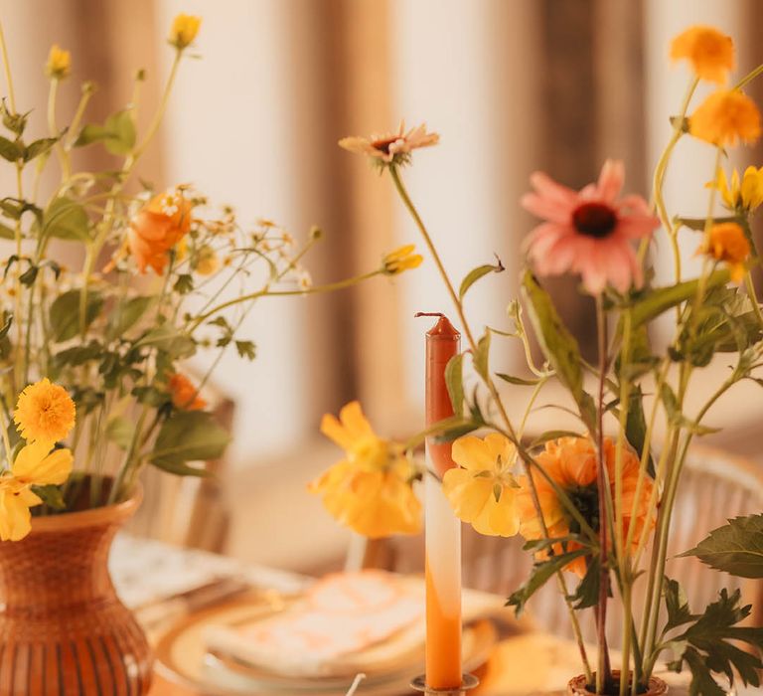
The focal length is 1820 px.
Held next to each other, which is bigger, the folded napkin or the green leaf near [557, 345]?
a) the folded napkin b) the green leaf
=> a)
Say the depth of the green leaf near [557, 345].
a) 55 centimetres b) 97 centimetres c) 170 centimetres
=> b)
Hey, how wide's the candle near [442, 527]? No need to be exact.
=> 2 centimetres
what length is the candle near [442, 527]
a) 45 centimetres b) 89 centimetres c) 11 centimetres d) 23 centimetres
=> d)
